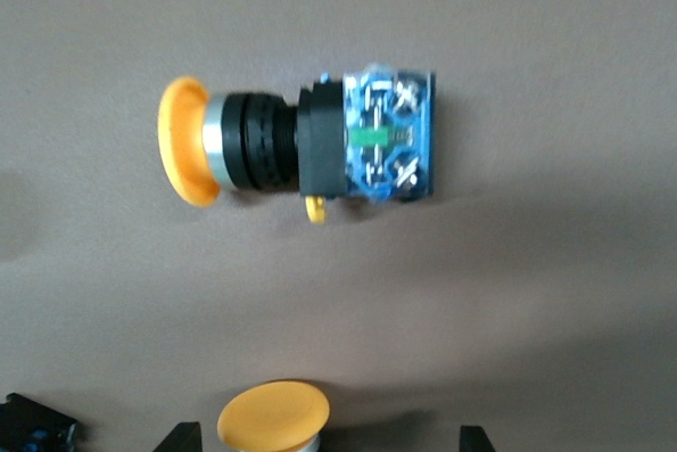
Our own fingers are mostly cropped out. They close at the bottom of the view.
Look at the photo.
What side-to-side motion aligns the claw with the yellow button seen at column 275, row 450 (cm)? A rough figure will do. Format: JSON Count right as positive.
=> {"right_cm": -2}
